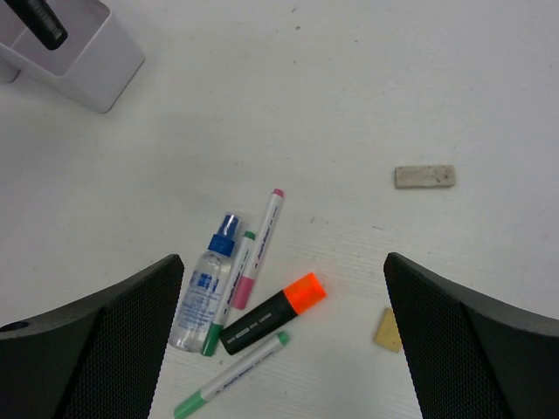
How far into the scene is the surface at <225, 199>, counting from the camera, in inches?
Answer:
I'd say 14 in.
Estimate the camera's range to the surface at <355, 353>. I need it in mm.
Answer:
It's roughly 305 mm from the lens.
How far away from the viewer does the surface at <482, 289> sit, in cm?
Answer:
Somewhere near 30 cm.
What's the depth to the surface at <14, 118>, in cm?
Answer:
Close to 42 cm.
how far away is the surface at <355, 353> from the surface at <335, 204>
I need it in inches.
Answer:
5 in or so.
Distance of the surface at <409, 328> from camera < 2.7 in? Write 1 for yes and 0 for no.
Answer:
0
